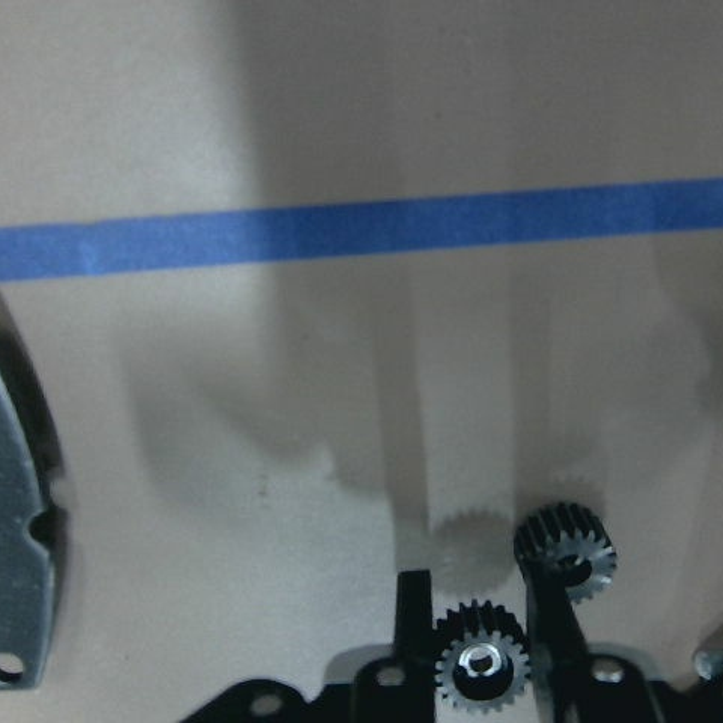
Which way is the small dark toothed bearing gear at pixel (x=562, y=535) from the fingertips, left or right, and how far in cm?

1.7 cm right

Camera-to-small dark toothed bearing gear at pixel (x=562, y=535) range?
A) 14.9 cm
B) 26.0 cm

A)

